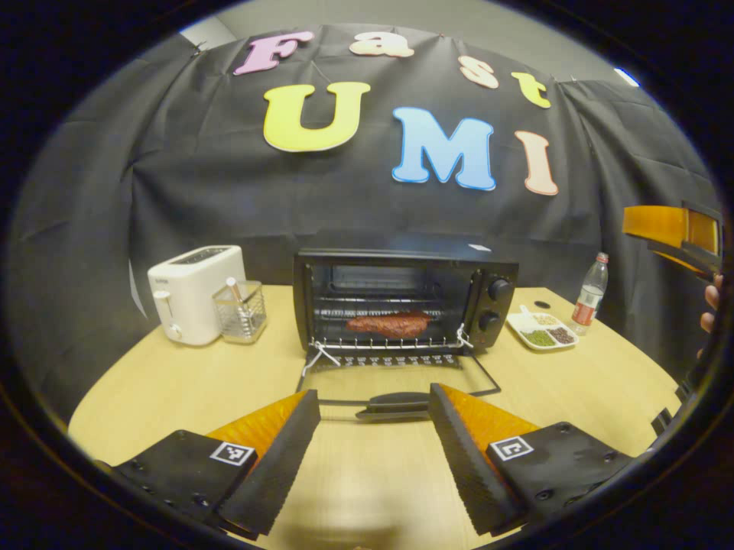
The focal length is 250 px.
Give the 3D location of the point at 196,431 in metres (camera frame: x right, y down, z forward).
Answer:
(-0.240, 0.248, 0.209)

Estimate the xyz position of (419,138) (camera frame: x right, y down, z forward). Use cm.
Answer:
(17.0, -50.5, 66.9)

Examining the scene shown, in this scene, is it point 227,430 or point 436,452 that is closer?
point 227,430

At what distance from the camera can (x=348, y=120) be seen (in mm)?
632

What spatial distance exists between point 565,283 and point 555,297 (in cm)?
27.7

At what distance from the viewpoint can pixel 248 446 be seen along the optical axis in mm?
69

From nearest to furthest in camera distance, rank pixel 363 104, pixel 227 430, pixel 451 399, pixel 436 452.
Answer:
pixel 227 430, pixel 451 399, pixel 436 452, pixel 363 104

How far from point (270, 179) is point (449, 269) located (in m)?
0.605

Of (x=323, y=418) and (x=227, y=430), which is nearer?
(x=227, y=430)

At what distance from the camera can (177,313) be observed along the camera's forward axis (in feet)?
1.196

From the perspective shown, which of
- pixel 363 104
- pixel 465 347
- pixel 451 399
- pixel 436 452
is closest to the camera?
pixel 451 399

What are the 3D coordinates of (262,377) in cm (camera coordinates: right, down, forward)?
(-18.0, 20.0, 35.9)

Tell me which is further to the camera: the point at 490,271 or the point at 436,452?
the point at 490,271

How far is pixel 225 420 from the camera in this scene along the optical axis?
0.810ft

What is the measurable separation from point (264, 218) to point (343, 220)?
247 mm

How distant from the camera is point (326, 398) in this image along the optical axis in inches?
12.88

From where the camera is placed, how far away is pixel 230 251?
51.6cm

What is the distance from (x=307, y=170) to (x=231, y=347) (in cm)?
58.4

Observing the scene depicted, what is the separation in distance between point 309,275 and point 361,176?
46.9 centimetres

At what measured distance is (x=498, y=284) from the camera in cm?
35.9

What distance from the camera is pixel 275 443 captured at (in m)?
0.075

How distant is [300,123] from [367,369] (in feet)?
2.656

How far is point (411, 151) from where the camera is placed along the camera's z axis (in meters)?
0.680
